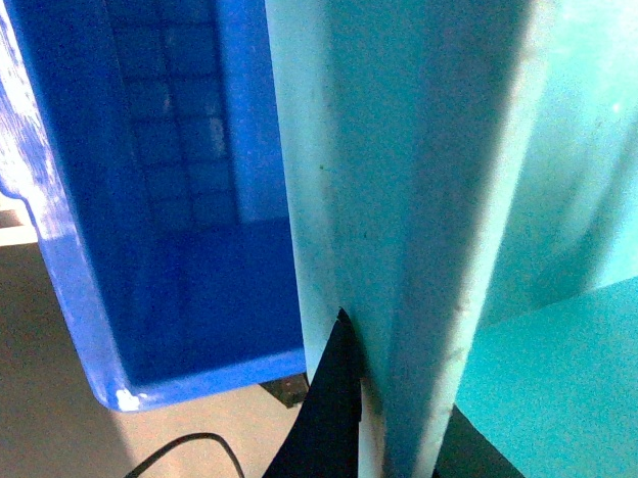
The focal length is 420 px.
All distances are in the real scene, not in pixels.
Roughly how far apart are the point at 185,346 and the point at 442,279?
196 millimetres

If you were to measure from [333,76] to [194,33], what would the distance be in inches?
10.19

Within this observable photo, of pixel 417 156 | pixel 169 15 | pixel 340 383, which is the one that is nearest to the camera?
pixel 417 156

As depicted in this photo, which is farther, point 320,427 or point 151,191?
point 151,191

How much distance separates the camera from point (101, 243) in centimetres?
17.7

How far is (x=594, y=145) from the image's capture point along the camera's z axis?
0.587 feet

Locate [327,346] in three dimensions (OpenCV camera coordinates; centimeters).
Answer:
(0.2, 2.2, 8.6)

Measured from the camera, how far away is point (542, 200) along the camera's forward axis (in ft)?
0.590

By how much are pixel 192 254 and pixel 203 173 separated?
0.215ft

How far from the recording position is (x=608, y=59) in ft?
0.537

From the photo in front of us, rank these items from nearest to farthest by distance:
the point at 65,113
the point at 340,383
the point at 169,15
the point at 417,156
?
the point at 417,156 < the point at 340,383 < the point at 65,113 < the point at 169,15

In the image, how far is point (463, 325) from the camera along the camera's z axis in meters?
0.050

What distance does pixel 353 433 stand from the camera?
6.6 cm

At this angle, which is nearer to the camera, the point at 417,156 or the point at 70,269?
the point at 417,156

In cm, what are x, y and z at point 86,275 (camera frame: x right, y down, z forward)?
(-9.2, 1.5, 16.6)

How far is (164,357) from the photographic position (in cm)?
21.2

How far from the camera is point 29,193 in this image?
14.7cm

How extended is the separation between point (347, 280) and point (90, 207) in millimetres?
130

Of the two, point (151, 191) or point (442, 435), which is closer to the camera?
point (442, 435)

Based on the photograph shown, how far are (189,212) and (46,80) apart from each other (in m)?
0.205

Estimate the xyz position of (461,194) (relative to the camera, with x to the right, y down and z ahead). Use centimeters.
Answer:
(1.6, -0.5, 4.6)

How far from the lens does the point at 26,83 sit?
131 millimetres

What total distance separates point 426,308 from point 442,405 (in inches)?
0.71
